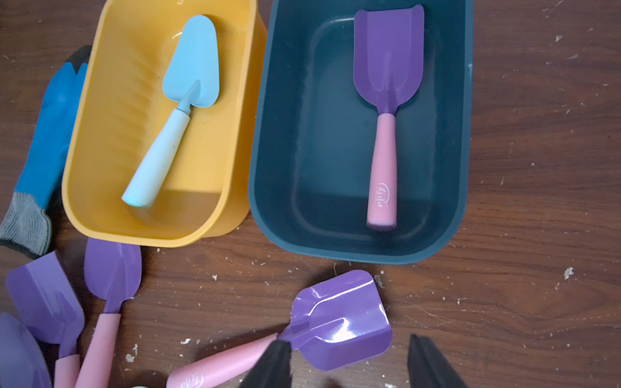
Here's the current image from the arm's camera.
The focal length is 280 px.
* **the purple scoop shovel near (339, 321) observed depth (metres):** 0.24
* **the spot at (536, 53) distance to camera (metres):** 0.25
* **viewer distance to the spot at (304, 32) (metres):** 0.29
